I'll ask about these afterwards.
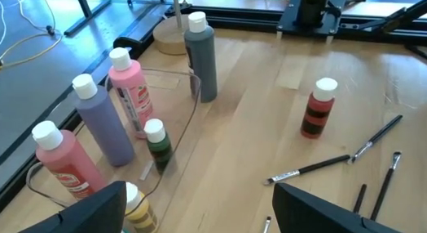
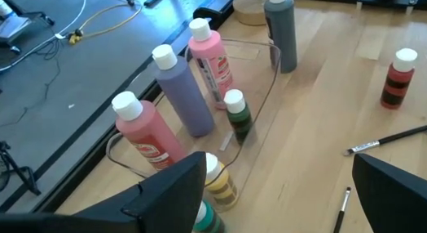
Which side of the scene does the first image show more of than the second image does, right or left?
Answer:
right
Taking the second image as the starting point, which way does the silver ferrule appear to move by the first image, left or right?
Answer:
left
